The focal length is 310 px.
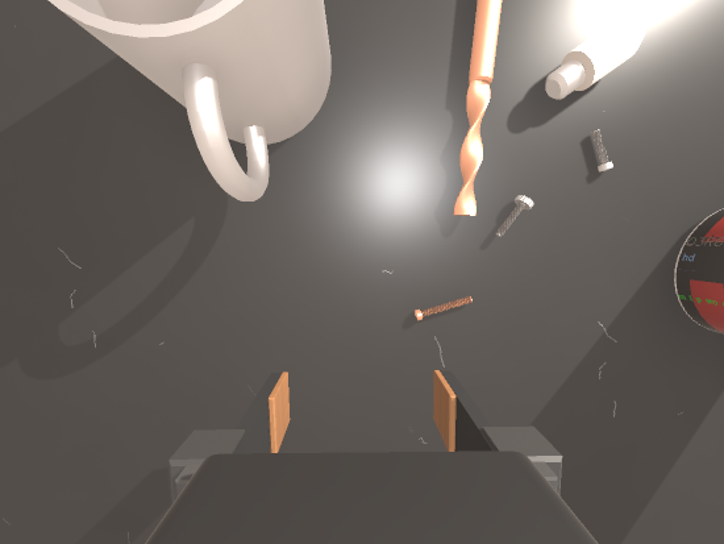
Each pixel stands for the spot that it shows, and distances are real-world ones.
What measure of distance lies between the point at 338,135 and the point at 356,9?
63 mm

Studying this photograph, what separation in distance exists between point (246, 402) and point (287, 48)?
0.594 ft

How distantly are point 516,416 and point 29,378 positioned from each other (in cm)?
29.8

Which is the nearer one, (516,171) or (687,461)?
(516,171)

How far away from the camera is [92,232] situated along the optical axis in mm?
174

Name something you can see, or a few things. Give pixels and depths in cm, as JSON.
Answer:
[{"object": "mug", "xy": [223, 42], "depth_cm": 8.8}, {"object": "bolt", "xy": [520, 206], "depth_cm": 17.2}, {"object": "plug", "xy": [596, 57], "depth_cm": 15.2}]

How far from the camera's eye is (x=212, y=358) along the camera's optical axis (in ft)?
0.60

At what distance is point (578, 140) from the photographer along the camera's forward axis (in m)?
0.17

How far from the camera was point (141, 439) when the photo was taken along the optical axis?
188mm

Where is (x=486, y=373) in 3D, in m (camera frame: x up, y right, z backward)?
(-0.061, 0.075, -0.188)

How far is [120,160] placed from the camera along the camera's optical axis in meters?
0.17

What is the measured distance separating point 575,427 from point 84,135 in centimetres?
33.2

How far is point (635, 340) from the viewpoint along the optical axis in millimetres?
188

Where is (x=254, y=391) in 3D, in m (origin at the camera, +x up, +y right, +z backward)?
(-0.073, -0.066, -0.186)

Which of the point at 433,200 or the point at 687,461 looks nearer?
the point at 433,200

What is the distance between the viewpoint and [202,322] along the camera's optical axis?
0.18m

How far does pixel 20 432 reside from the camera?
0.609 ft

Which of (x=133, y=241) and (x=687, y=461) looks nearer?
(x=133, y=241)
